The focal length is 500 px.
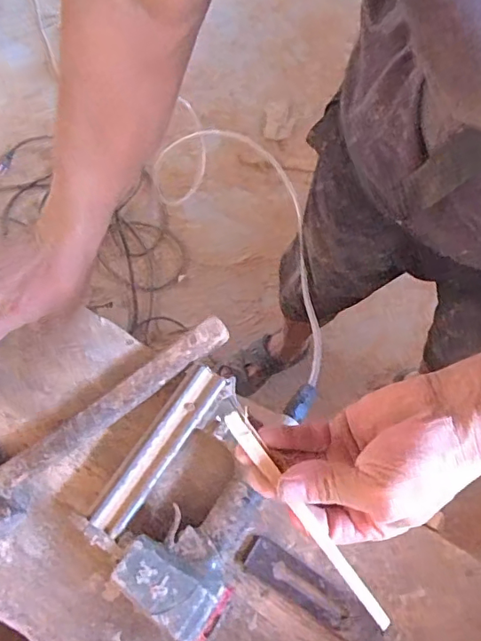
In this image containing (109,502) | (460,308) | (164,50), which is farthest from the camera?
(460,308)

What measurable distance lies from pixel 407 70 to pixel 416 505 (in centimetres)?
30.8

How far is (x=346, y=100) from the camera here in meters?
0.51

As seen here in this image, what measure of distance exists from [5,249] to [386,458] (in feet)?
1.31

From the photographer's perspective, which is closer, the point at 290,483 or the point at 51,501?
the point at 290,483

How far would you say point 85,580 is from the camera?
48.6 cm

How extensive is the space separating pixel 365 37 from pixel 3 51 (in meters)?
1.35

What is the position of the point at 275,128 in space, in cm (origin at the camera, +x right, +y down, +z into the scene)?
(9.9, -55.4, 150.7)

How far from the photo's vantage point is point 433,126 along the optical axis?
1.237 feet

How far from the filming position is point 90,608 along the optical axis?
1.573 feet

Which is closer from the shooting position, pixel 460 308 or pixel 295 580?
pixel 295 580

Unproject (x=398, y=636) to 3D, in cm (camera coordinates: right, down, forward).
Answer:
(16.0, 31.9, 49.4)

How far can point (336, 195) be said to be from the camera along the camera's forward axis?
0.56 meters

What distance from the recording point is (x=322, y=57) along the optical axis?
1.70m

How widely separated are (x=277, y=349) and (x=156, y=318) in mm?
313

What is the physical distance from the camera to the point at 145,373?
1.743 feet

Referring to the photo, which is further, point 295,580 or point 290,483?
point 295,580

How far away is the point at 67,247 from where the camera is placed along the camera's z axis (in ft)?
1.55

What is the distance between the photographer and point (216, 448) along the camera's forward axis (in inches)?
21.18

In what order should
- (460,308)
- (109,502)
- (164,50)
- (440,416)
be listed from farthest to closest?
(460,308) > (109,502) > (164,50) > (440,416)

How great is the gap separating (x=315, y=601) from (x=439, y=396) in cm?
31.5

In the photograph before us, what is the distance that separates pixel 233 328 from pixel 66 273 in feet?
2.73

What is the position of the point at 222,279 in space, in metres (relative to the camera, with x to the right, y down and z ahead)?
(-0.050, -0.107, 1.345)
